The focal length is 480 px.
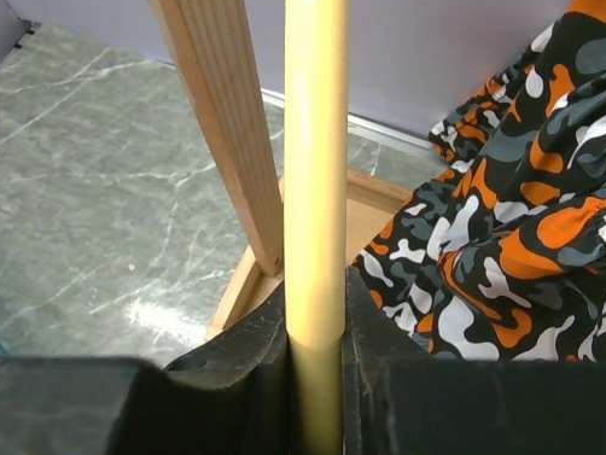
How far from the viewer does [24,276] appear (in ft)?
1.885

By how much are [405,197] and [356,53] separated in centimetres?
17.5

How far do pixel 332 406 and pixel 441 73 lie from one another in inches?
19.39

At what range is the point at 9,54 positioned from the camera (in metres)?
0.707

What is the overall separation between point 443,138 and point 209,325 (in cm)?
36.3

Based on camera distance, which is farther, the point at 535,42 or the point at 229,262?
the point at 229,262

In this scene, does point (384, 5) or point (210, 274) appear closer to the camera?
point (384, 5)

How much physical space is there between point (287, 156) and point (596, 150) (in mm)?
204

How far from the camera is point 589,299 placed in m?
0.192

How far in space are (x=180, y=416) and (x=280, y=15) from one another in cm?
54.1

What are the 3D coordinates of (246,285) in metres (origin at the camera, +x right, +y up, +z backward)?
(-0.059, -0.061, -0.513)

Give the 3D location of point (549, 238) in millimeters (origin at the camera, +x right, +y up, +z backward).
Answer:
(103, -5, -189)

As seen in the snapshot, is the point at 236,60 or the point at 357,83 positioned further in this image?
the point at 357,83

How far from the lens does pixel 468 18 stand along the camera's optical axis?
1.428 ft

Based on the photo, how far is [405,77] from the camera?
54.3 centimetres

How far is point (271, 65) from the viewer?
0.611 m

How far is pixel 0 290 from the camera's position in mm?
570

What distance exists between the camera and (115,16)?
0.641 m

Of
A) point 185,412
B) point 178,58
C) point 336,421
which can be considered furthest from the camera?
point 178,58

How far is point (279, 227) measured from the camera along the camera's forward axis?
1.592ft

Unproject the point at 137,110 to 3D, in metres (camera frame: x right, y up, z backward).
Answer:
(-0.224, 0.159, -0.655)

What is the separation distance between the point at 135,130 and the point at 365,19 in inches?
13.26

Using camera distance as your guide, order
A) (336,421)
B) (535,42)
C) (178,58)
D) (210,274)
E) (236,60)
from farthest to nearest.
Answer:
(210,274) > (535,42) > (236,60) > (178,58) > (336,421)
